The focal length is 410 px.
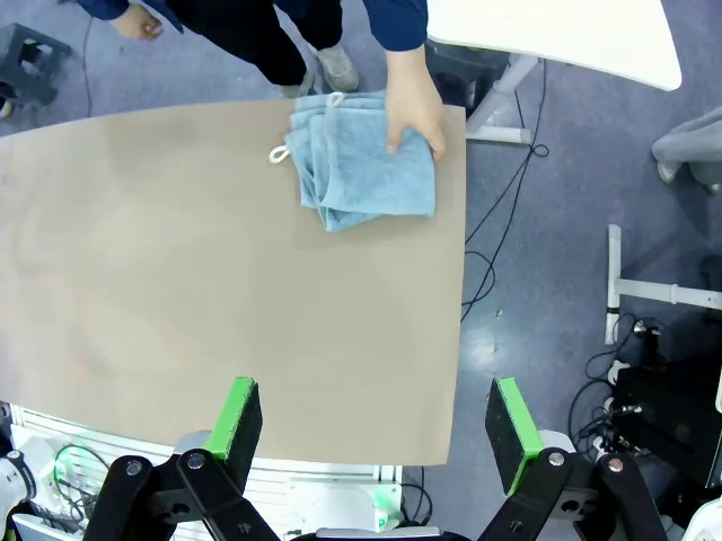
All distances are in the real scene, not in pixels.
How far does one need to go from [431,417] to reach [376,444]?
10.2 cm

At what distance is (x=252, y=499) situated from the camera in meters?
0.792

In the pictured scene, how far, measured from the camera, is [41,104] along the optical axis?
147.5 cm

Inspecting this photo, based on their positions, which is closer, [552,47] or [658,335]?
[552,47]

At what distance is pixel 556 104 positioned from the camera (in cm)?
147.8

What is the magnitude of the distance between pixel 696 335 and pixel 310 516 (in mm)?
1941

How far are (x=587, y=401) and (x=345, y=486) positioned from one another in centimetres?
127.1

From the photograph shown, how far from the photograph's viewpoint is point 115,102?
4.858ft

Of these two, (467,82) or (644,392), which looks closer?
(644,392)

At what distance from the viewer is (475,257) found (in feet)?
4.960

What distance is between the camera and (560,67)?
4.816 feet

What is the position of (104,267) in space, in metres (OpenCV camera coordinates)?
(-0.460, -0.021, 0.628)

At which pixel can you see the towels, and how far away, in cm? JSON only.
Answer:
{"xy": [363, 168], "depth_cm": 59.7}

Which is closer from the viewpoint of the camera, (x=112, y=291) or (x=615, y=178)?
(x=112, y=291)

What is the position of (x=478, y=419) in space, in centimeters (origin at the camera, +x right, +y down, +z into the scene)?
(46.9, 56.6, 154.4)

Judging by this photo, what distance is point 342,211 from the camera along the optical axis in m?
0.592

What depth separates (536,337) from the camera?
152.6cm

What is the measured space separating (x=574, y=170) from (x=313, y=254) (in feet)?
4.427
